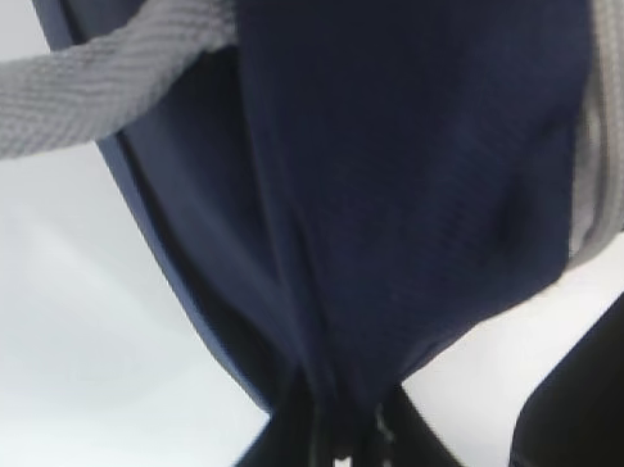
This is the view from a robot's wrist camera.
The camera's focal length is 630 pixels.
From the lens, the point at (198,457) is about 301 mm away.
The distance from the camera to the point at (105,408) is 284 mm.
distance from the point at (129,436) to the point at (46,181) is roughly 119 mm
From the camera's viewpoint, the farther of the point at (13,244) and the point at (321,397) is the point at (13,244).
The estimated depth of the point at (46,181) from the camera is 274 mm.
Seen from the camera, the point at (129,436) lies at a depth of 289 mm.
